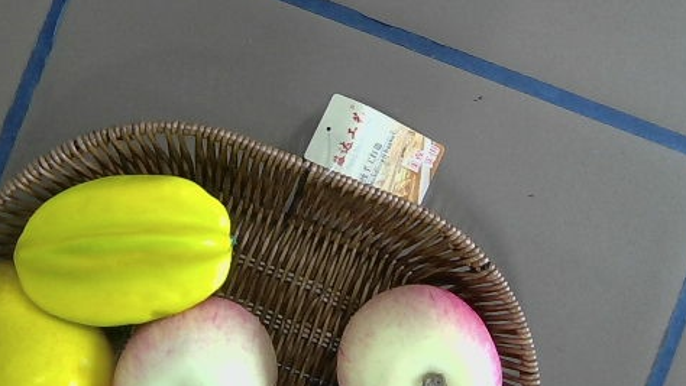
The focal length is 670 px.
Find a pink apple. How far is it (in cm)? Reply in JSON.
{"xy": [418, 365], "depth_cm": 30.9}
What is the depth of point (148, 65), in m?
0.382
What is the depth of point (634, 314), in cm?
39.5
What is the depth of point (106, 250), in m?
0.308
